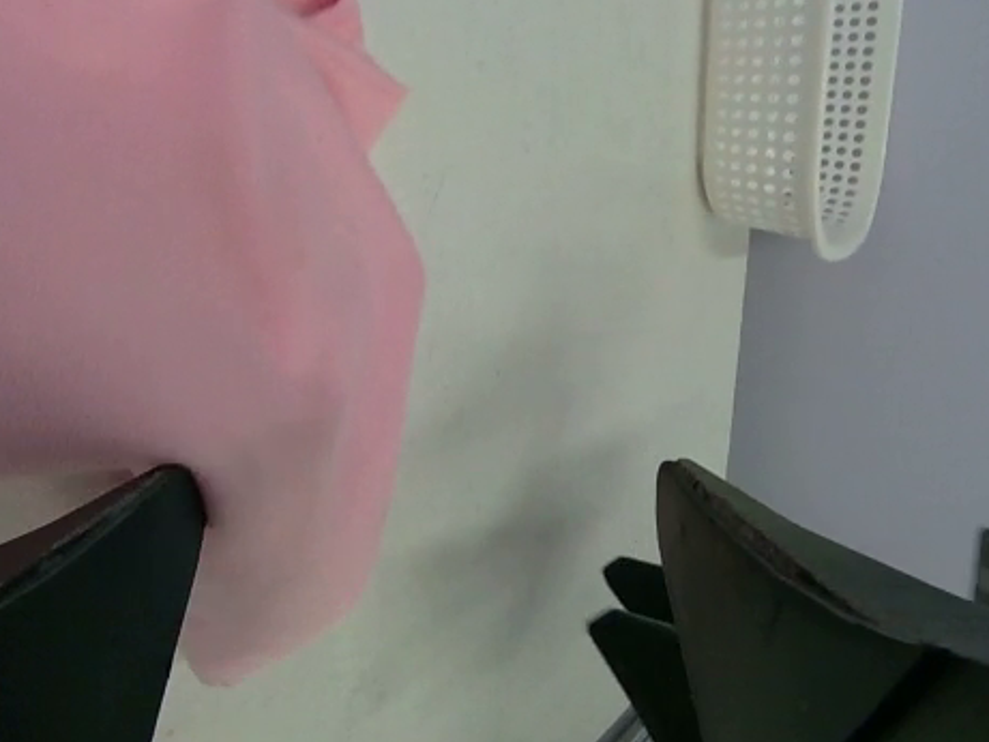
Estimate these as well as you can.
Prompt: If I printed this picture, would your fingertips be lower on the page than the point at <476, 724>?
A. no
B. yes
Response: A

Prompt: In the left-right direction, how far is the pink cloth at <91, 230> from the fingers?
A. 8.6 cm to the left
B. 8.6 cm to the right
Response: A

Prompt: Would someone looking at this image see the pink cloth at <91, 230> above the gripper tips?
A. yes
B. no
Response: A

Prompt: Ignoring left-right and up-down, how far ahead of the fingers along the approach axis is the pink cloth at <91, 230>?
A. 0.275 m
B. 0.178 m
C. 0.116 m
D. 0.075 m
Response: D

